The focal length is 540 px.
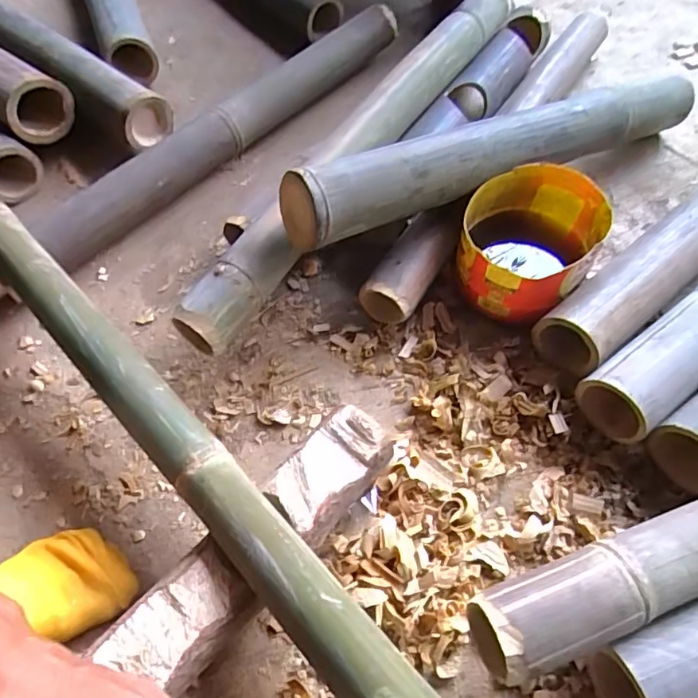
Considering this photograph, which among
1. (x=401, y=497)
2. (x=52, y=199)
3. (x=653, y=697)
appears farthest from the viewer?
(x=52, y=199)

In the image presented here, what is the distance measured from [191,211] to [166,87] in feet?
0.947

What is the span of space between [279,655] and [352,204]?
38.7 centimetres

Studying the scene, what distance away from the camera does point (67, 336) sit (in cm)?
48.1

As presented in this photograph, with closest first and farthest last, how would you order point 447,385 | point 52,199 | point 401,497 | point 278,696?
point 278,696
point 401,497
point 447,385
point 52,199

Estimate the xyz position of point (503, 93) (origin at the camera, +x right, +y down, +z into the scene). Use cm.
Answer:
(19.5, -32.3, 68.7)

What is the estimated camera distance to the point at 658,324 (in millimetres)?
522

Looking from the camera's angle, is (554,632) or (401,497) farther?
(401,497)

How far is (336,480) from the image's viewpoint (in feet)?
1.490

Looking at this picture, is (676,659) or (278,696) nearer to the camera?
(676,659)

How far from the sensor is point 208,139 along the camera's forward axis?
0.676 meters

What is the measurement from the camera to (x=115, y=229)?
64.7 cm

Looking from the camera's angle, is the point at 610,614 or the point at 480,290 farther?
the point at 480,290

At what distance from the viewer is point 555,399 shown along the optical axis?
20.74 inches

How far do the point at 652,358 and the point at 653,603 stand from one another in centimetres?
21.0

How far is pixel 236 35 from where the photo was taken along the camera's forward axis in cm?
85.5

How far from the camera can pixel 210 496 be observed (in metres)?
0.409

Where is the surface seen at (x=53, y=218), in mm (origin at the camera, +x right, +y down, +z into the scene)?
(-343, -151, 632)

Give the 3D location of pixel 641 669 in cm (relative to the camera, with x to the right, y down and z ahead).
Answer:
(19.9, 21.8, 36.5)

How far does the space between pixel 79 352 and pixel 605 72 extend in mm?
771

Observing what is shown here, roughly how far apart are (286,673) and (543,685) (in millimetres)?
205

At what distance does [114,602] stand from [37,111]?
0.599 meters

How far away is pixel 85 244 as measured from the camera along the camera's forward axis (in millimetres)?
645
